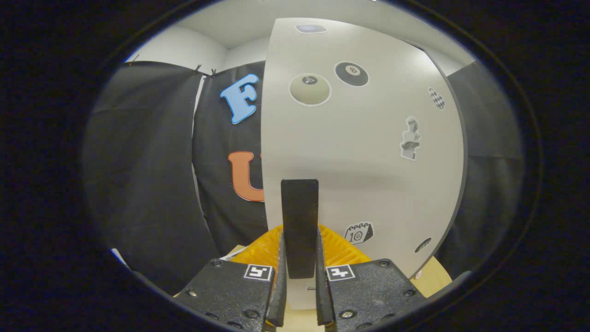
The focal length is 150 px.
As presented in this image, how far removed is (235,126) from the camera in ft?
2.840

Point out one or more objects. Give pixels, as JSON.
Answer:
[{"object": "pale cabinet door", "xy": [359, 152]}, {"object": "pale ball", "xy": [310, 89]}, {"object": "black ball", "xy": [351, 74]}, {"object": "calendar sticker", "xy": [359, 232]}, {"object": "handle", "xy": [300, 221]}]

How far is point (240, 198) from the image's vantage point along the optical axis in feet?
2.845

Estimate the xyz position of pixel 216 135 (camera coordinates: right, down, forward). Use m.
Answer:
(-0.566, -0.250, 0.879)

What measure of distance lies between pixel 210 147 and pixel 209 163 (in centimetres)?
12.8

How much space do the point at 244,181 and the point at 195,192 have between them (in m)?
0.448

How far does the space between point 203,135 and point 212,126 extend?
0.359 feet

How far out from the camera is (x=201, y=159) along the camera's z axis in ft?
2.906

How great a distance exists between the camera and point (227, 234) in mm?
910

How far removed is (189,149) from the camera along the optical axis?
848 millimetres

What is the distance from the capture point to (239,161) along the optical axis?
85.6 cm

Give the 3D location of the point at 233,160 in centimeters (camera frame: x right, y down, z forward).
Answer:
(-41.4, -5.4, 86.3)

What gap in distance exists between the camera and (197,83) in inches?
30.80

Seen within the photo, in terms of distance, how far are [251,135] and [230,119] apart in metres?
0.223

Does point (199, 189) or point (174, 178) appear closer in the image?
point (174, 178)

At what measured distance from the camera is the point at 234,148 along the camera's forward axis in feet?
2.846
